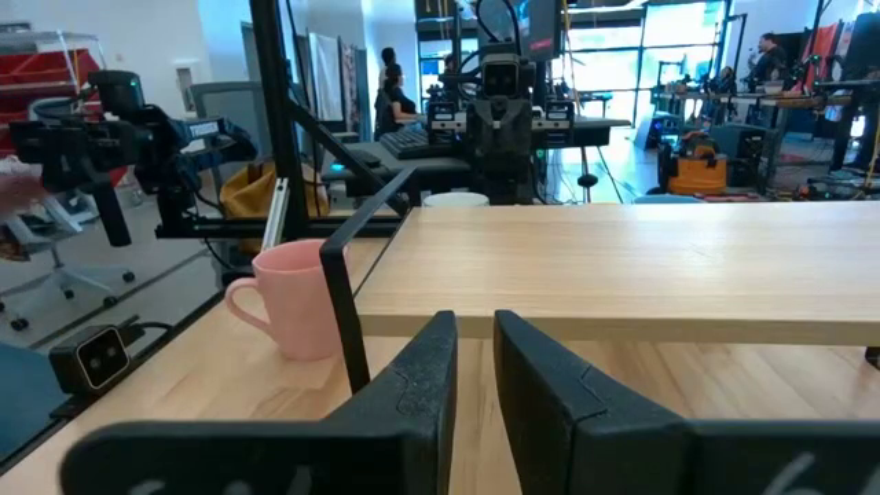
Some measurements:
distance gripper fingertips→the pink mug? 13.4 in.
